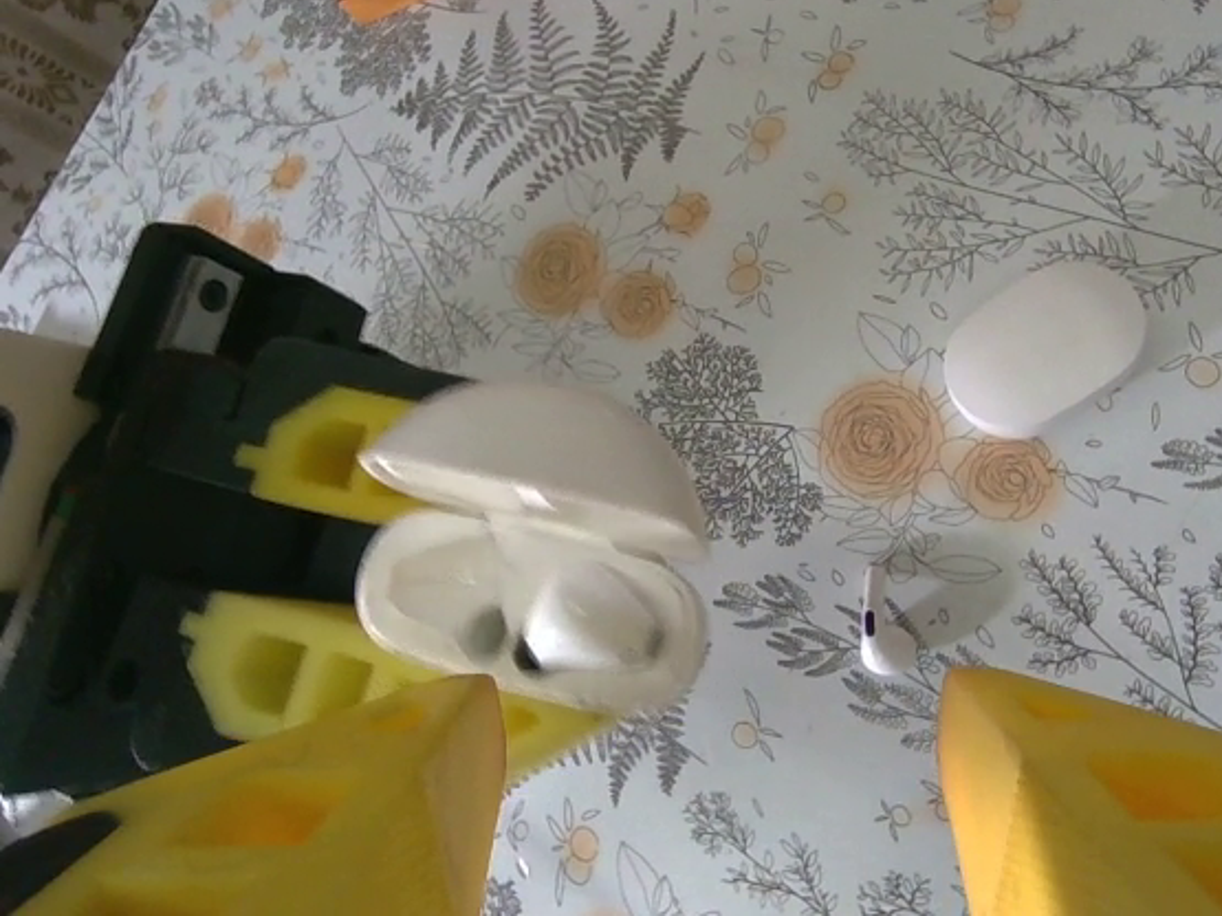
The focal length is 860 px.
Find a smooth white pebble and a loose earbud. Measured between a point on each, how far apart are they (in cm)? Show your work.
Smooth white pebble: at (1046, 346), depth ~ 24.6 cm
Loose earbud: at (886, 630), depth ~ 25.6 cm
Gap across the image ~ 9.5 cm
Depth gap = 25.6 - 24.6 = 1.0 cm
Total distance = sqrt(gap across the image**2 + depth gap**2) = sqrt(9.5**2 + 1.0**2) = 9.6 cm
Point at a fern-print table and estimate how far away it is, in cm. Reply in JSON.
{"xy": [1057, 124], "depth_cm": 29.0}
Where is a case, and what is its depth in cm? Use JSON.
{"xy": [540, 498], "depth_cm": 10.8}
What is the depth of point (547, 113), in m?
0.372
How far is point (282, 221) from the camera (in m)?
0.415
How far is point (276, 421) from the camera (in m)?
0.134
